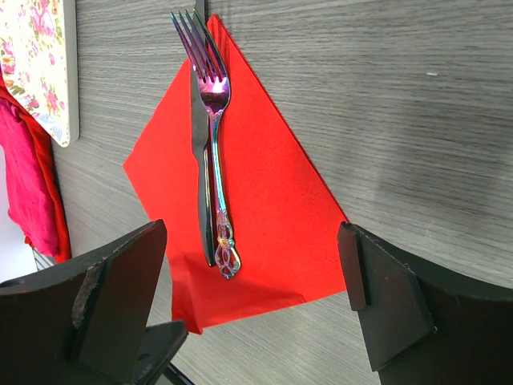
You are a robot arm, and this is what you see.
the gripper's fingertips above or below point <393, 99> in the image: below
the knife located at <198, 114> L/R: left
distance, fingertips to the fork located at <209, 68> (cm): 12.4
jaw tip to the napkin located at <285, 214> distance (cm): 7.2
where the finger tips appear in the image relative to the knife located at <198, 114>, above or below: below
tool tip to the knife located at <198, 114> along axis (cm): 11.7
